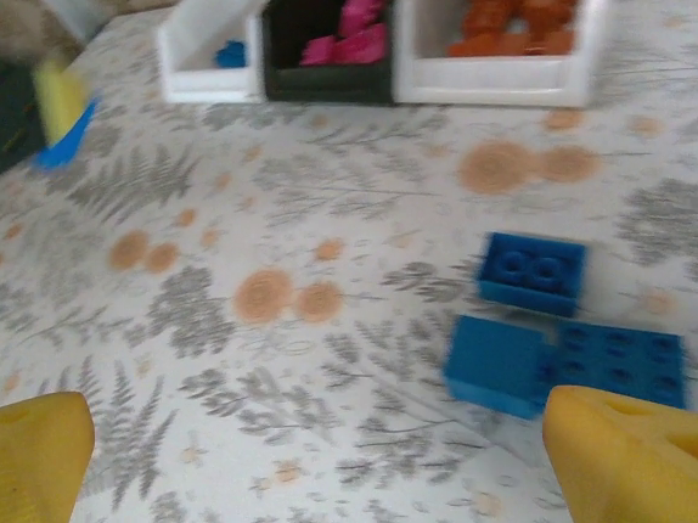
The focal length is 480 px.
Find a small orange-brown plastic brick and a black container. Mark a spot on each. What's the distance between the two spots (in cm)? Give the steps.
Small orange-brown plastic brick: at (488, 17), depth ≈ 35.8 cm
Black container: at (302, 13), depth ≈ 40.8 cm
Gap across the image ≈ 14.5 cm
Depth gap = 40.8 - 35.8 = 5.0 cm
Distance = √(gap across the image² + depth gap²) = √(14.5² + 5.0²) = 15.3 cm
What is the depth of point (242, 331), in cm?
30.6
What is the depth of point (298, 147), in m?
0.391
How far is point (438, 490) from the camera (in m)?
0.214
